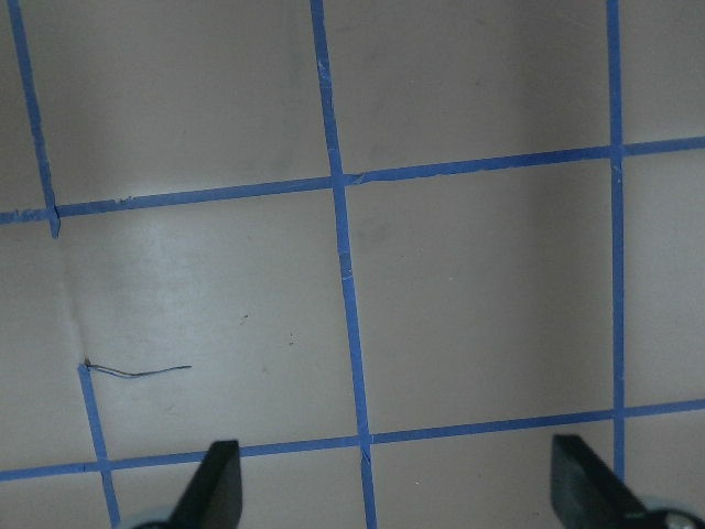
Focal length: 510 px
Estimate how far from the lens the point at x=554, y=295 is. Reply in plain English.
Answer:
From the lens, the point at x=554, y=295 is about 18.0 in away.
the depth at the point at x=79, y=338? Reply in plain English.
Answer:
In this image, the depth of the point at x=79, y=338 is roughly 18.1 in.
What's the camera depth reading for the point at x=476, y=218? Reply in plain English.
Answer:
The camera sees the point at x=476, y=218 at a depth of 17.5 in.
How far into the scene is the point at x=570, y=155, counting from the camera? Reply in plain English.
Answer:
Seen from the camera, the point at x=570, y=155 lies at a depth of 17.1 in.
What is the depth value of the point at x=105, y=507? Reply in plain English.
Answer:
Along the camera's viewing axis, the point at x=105, y=507 is 19.2 in out.
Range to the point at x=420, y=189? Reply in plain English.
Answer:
The distance between the lens and the point at x=420, y=189 is 17.3 in.
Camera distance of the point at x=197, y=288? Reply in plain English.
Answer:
The range from the camera to the point at x=197, y=288 is 17.8 in.
